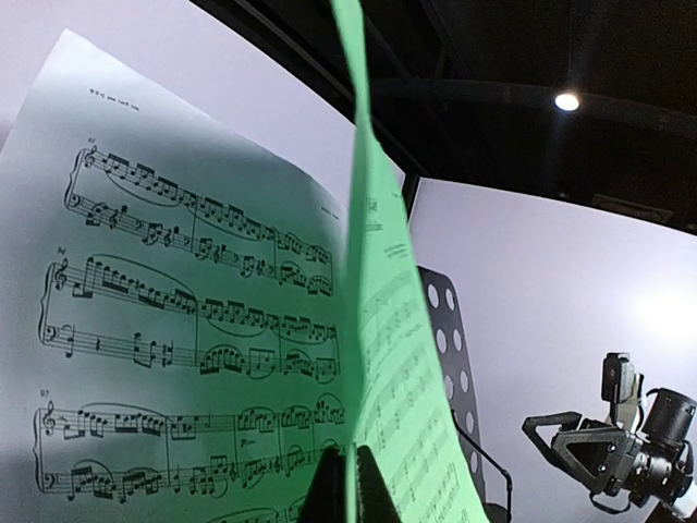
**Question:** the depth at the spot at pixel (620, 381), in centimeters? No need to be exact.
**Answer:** Around 30 cm.

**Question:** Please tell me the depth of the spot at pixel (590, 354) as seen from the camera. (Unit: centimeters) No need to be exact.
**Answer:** It's roughly 65 cm from the lens.

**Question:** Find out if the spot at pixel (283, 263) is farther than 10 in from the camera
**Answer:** no

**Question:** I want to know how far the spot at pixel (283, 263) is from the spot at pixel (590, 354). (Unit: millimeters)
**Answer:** 752 mm

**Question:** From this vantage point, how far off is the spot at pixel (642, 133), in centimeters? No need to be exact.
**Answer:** Close to 215 cm.

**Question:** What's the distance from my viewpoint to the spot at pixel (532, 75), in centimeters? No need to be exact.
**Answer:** Looks like 247 cm.

